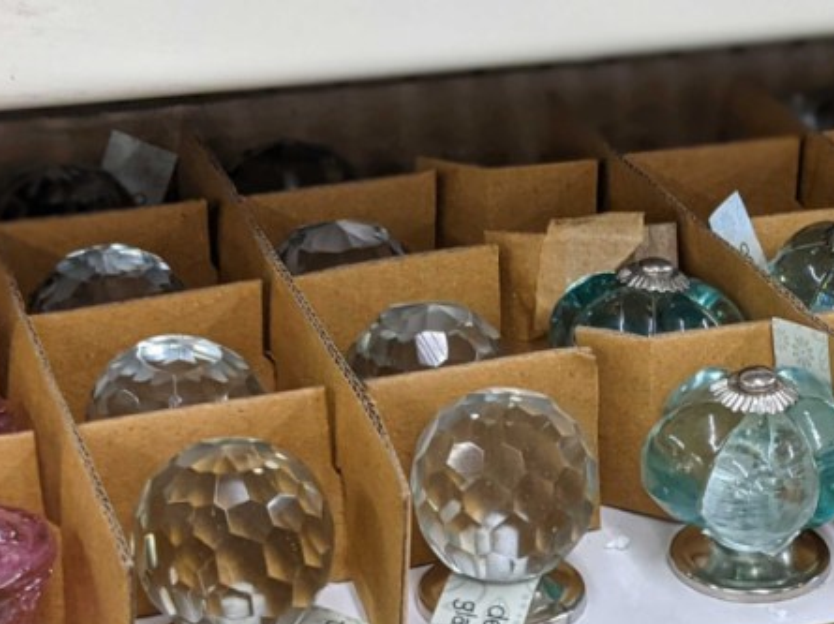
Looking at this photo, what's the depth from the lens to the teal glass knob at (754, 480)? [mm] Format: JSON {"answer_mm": 459}
